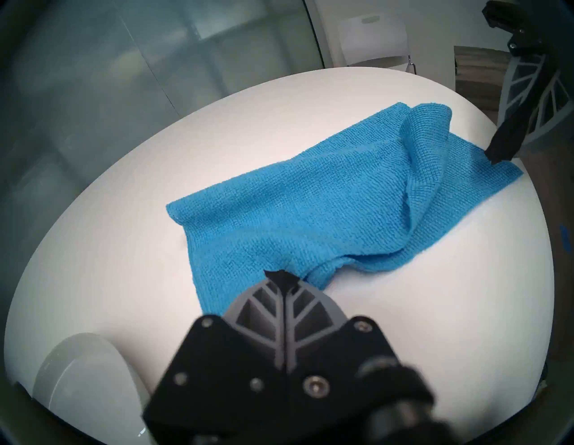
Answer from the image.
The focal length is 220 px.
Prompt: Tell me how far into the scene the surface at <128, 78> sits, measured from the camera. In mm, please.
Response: 667 mm.

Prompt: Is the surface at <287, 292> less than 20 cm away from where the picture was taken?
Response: Yes.

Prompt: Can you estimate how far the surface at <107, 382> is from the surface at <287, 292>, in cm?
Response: 13.5 cm.

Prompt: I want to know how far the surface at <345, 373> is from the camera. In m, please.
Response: 0.052 m.

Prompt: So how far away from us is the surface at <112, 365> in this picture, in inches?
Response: 4.6 in.

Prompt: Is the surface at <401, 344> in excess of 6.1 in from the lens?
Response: No.

